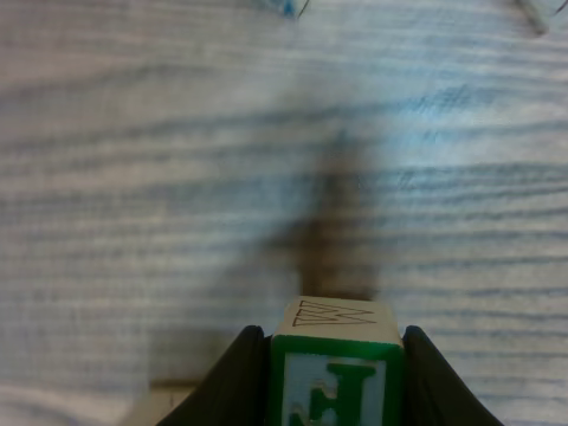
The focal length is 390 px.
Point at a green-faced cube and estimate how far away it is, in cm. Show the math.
Pixel: (336, 378)
Edge pixels: (272, 360), (403, 366)
Size in pixels = sqrt((403 - 272)^2 + (366 - 360)^2) = 131 px
Real size: about 2.8 cm
Depth = focal length * real size / size in pixels = 390 * 2.8 / 131 = 8.3 cm
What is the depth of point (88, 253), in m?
0.13
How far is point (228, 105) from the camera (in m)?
0.12
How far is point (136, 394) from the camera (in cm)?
13.8
